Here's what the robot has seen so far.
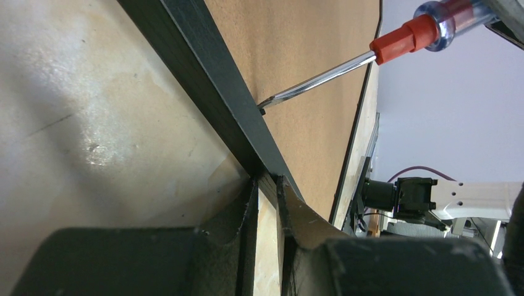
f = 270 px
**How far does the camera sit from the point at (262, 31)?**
144 mm

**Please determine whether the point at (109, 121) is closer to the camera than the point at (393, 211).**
yes

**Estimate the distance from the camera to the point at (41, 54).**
60 mm

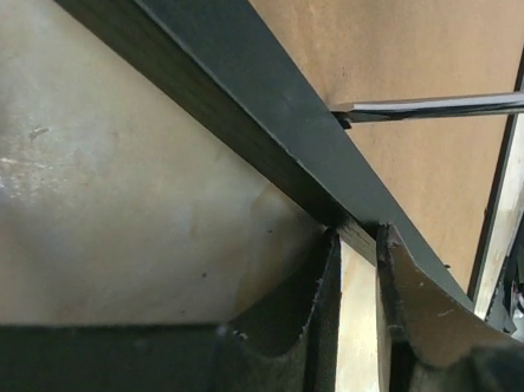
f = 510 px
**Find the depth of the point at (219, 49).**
89 mm

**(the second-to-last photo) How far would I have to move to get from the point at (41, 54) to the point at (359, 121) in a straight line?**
481 mm

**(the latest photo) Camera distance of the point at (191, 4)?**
83 mm

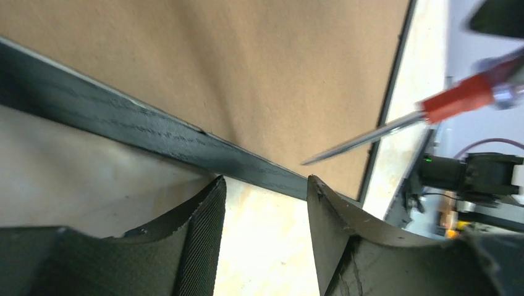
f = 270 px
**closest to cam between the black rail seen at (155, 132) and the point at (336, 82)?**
the black rail seen at (155, 132)

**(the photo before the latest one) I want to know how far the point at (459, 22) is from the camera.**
226 mm

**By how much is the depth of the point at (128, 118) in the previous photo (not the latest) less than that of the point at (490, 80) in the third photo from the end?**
546 mm

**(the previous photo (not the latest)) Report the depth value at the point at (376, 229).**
146 mm

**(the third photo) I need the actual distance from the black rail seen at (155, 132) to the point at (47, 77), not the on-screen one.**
41 mm

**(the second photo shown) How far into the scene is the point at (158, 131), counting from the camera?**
94 mm

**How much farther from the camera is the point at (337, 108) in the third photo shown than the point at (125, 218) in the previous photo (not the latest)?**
142 mm

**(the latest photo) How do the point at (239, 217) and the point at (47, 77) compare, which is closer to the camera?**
the point at (47, 77)

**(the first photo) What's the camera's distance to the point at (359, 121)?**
486 mm

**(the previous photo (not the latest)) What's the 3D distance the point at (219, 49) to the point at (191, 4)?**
9 mm

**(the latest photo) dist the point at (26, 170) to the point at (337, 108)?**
208 mm

